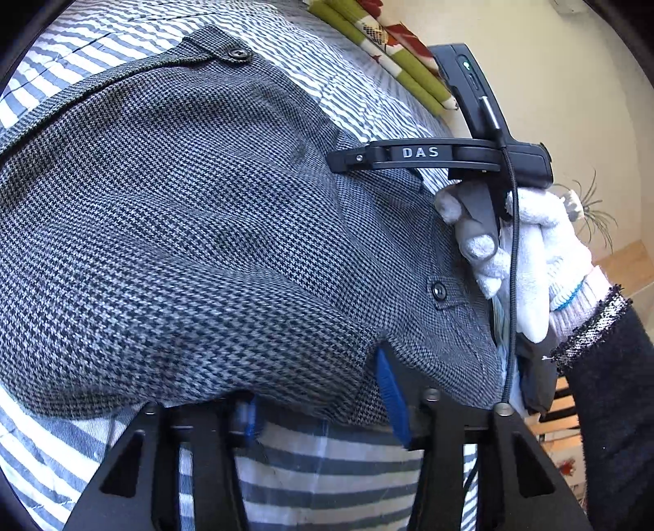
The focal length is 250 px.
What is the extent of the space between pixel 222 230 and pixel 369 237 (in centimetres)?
10.2

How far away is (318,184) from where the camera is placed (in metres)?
0.152

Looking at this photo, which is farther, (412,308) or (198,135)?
(412,308)

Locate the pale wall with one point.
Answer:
(564, 90)

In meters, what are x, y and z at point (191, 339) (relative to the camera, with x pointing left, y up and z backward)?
(0.040, -0.018, -0.064)

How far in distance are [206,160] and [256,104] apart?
6.6cm

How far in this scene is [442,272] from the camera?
21.4 cm

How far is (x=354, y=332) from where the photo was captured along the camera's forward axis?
9.9cm

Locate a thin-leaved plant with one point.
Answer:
(593, 208)

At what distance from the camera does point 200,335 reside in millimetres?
66

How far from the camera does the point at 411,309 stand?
165 millimetres

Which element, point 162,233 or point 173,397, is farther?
point 162,233

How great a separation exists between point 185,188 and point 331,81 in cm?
32.3

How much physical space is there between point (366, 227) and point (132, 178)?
149 millimetres

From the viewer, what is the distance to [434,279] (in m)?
0.203

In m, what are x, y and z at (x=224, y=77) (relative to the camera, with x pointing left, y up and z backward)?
(0.080, 0.156, -0.137)

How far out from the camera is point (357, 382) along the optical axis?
0.099 metres

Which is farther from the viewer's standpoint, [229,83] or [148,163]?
[229,83]

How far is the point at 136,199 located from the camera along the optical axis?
3.27 inches
